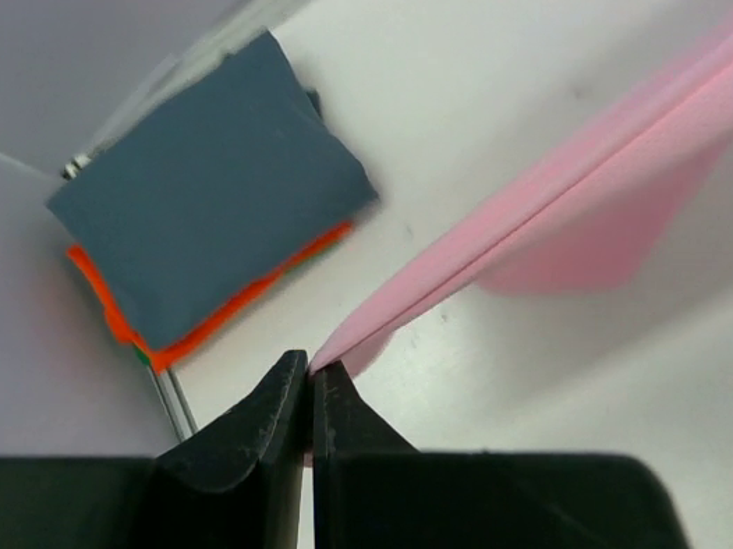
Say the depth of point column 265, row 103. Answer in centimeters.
about 50.8 cm

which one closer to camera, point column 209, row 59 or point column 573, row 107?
point column 573, row 107

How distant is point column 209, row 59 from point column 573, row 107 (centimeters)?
about 39.5 cm

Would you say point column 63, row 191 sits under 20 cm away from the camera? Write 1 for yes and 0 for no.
0

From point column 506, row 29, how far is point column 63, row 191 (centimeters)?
about 45.5 cm

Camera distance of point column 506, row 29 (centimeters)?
about 52.9 cm

